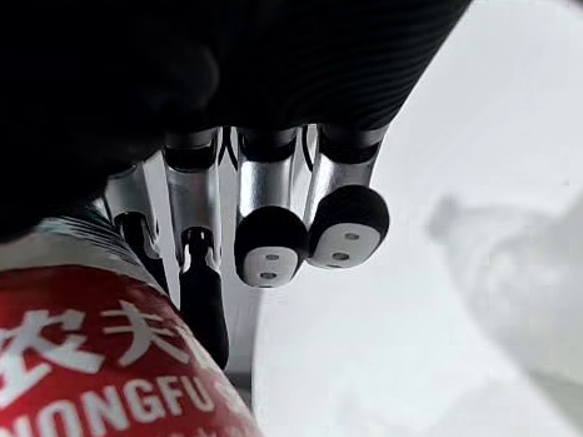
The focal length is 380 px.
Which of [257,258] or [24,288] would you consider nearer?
[24,288]

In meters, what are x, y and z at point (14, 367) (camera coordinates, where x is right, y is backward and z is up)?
(-0.049, -0.059, -0.026)

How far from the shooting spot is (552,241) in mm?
197

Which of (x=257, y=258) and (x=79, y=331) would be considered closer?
(x=79, y=331)

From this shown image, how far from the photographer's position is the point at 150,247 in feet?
0.43

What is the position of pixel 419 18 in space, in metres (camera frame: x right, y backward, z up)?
(0.016, -0.056, 0.026)

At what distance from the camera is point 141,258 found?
0.13 metres

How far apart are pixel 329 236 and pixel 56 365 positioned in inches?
3.21

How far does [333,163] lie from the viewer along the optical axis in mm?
108

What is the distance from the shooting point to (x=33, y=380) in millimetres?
51

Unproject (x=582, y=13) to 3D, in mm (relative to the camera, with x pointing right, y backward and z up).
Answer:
(159, -243, 112)

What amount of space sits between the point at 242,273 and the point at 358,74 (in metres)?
0.08

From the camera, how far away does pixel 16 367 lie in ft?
0.19

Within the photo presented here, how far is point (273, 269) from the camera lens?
0.406 feet

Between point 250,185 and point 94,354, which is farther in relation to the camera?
point 250,185

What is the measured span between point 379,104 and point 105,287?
6.2cm

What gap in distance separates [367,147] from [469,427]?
0.18m

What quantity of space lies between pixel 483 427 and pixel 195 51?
225mm

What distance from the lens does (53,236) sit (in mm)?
78

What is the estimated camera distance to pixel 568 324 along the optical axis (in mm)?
183
